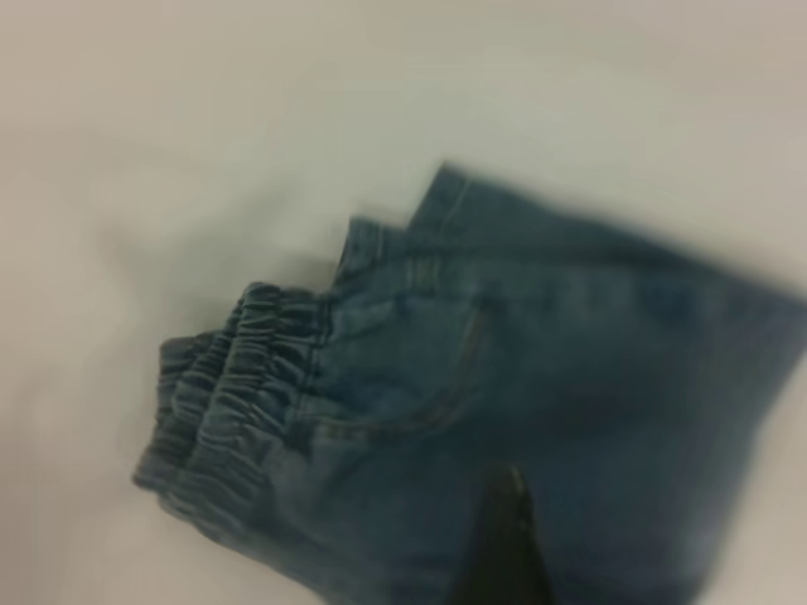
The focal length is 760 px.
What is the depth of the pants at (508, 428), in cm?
39.1
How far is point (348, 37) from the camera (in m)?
0.423
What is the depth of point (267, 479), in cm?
39.8
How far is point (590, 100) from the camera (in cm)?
41.2
